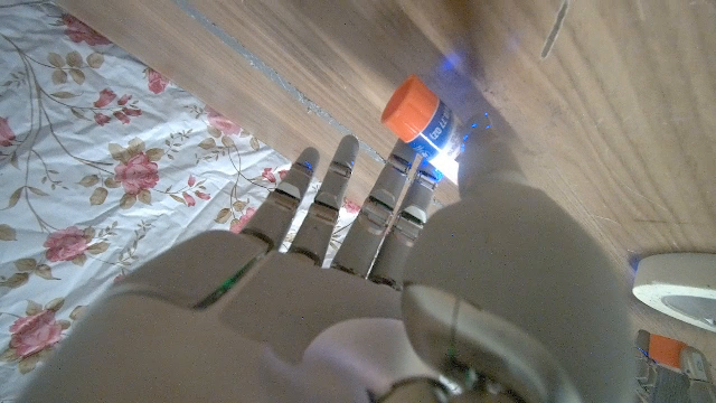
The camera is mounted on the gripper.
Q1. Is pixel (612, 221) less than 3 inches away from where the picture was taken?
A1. No.

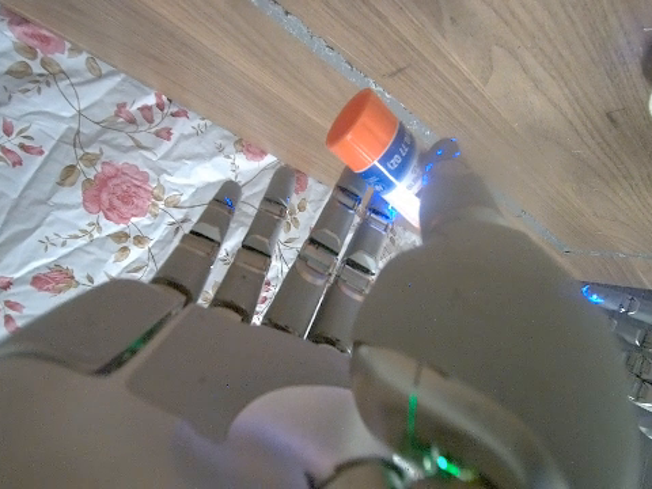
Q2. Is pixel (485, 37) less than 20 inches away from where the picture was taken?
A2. Yes.

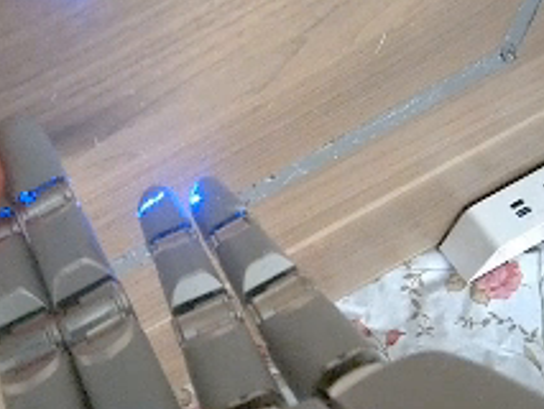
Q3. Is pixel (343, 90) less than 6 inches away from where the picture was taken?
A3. No.

